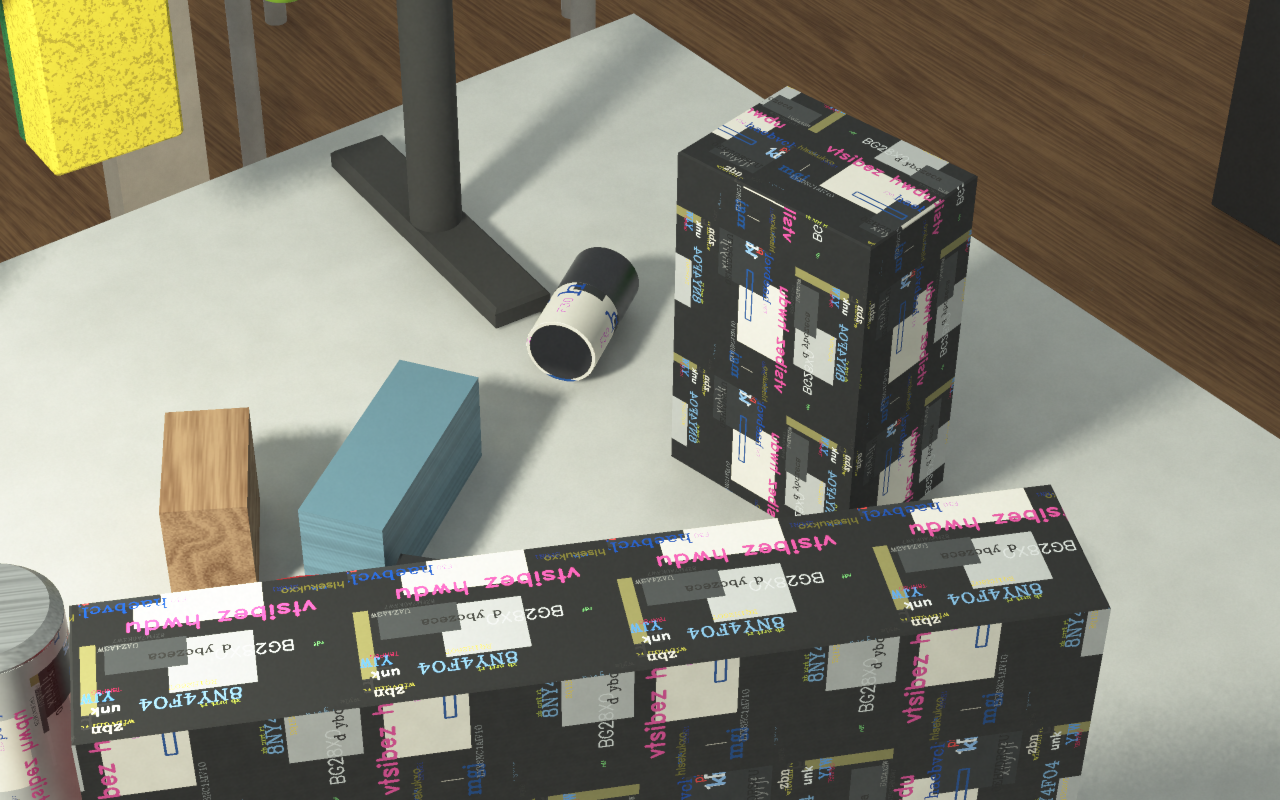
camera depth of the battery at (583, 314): 109.5 cm
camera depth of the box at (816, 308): 95.4 cm
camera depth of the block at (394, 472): 99.1 cm
